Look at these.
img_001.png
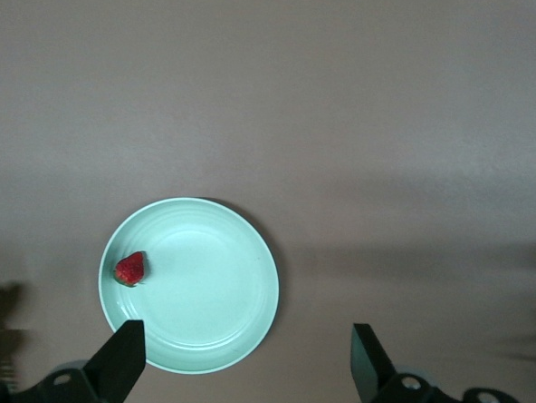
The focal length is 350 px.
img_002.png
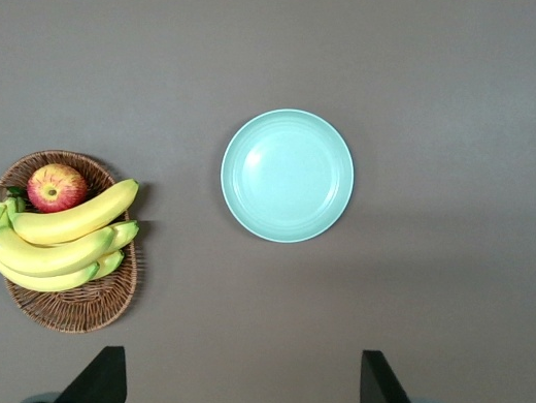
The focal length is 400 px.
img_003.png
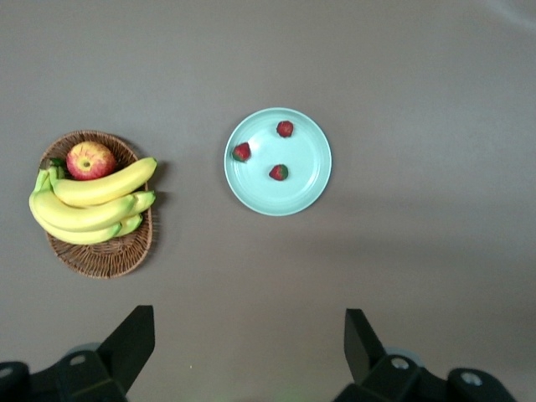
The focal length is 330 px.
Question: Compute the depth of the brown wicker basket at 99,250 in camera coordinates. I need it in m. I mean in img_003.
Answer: 0.642 meters

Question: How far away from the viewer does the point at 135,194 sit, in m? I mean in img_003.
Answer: 0.575 meters

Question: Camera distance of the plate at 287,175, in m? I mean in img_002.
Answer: 0.622 meters

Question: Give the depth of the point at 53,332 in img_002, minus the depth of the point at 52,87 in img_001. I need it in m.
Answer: 0.248 meters

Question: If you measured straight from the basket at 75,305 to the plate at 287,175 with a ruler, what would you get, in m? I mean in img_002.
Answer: 0.395 meters

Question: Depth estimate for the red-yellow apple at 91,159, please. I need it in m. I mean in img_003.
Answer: 0.553 meters

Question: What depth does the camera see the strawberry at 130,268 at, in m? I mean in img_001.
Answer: 0.379 meters

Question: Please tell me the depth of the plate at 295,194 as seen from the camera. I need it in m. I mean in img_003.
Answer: 0.630 meters

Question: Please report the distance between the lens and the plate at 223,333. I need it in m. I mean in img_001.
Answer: 0.401 meters

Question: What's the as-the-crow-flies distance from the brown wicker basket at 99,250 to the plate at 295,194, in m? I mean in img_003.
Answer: 0.404 meters

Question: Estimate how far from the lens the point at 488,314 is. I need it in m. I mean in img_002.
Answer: 0.648 meters

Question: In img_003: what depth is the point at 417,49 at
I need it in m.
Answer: 0.597 meters

